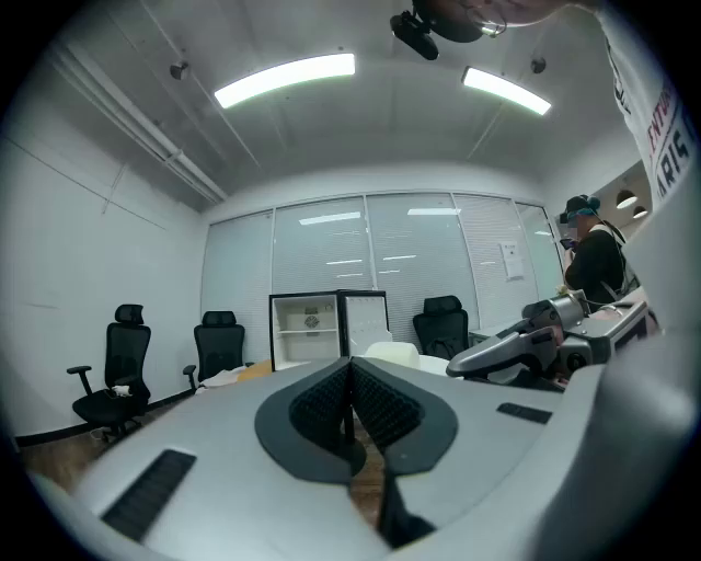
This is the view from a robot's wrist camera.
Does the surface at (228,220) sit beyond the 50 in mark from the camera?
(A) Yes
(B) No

(A)

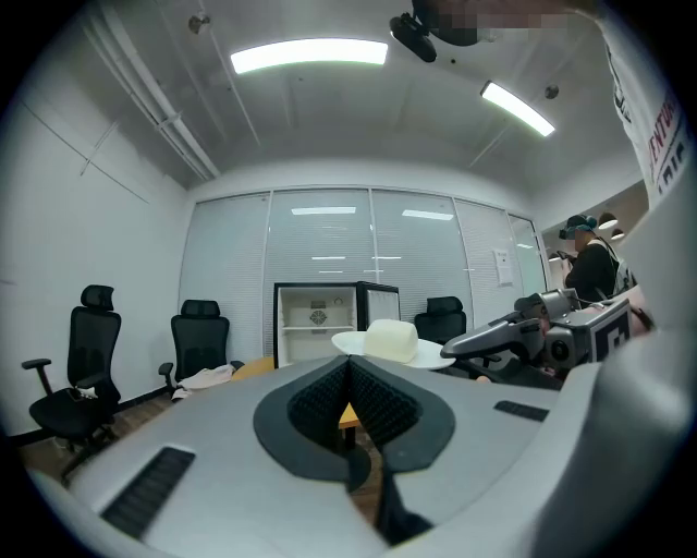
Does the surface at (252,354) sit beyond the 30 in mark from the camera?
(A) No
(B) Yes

(B)

